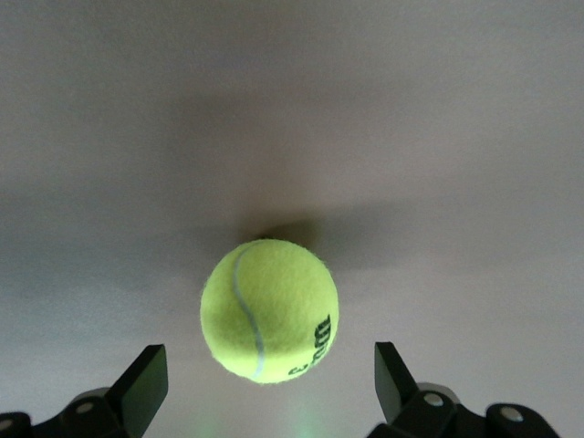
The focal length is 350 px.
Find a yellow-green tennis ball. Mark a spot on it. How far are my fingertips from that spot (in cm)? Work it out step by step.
Where the fingertips would meet: pixel (271, 349), depth ≈ 16.4 cm
Yellow-green tennis ball: pixel (270, 300), depth ≈ 13.5 cm
Ahead = object depth - fingertip depth = 13.5 - 16.4 = -2.9 cm
Right of the fingertips ≈ 0.2 cm
Down from the fingertips ≈ -2.9 cm
Straight-line distance = √(ahead² + right² + down²) = √((-2.9)² + 0.2² + (-2.9)²) = 4.1 cm
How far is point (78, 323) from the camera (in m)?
0.220
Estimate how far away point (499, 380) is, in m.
0.266
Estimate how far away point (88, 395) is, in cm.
11.0
